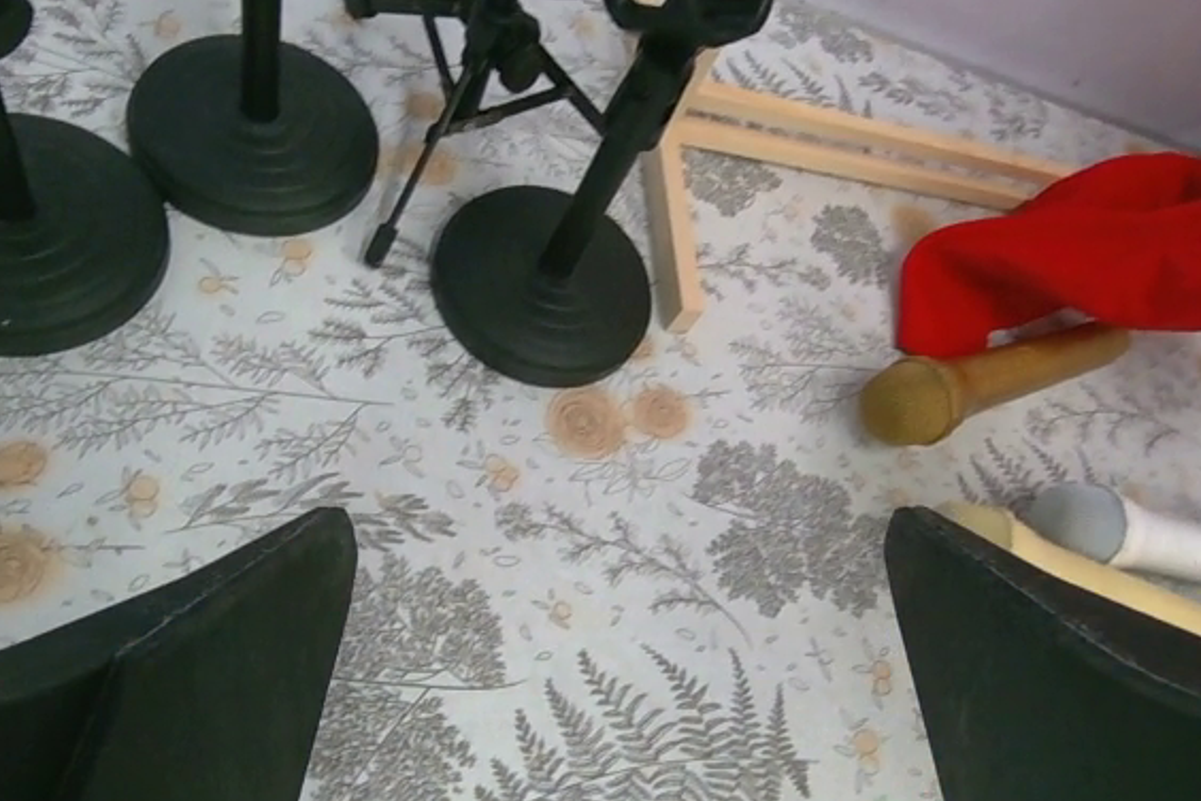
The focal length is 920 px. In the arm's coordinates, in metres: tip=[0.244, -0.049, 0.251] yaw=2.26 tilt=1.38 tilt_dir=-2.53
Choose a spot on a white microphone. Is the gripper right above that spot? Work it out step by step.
White microphone: pixel (1140, 540)
Spot straight below the gripper: (398, 727)
Gap right in the picture ≈ 0.372 m
Gap up in the picture ≈ 0.111 m
Picture right, in the arm's axes = (cos(yaw), sin(yaw)) = (cos(2.26), sin(2.26)) = (-0.636, 0.772)
Picture up, in the arm's axes = (-sin(yaw), cos(yaw)) = (-0.772, -0.636)
Move = gap right * picture right + gap up * picture up = 0.372 * (-0.636, 0.772) + 0.111 * (-0.772, -0.636) = (-0.322, 0.217) m
Target = tip + move = (0.244, -0.049) + (-0.322, 0.217) = (-0.078, 0.168) m
Distance to move = sqrt((-0.322)^2 + 0.217^2) = 0.388 m
Lined up (within 0.02 m)? 0.388 >= 0.02, so no
